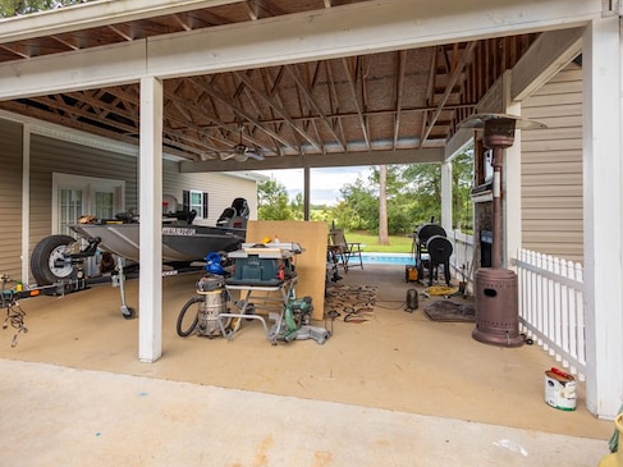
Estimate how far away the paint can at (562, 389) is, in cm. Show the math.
Edges: (560, 368), (560, 410)
Actual size ≈ 28.2 cm
Size in the image = 410 − 368 = 42 px
Focal length ≈ 360 px
Distance = focal length × actual size ÷ size in the image = 360 × 28.2 ÷ 42 = 241.7 cm
